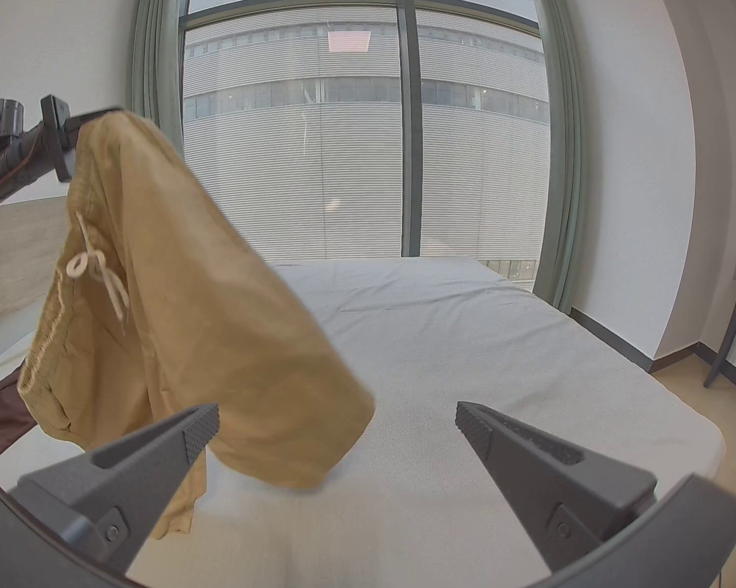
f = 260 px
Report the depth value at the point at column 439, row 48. 111.9 centimeters
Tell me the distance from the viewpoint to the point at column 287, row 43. 107.5 centimeters
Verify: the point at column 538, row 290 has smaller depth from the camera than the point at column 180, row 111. no
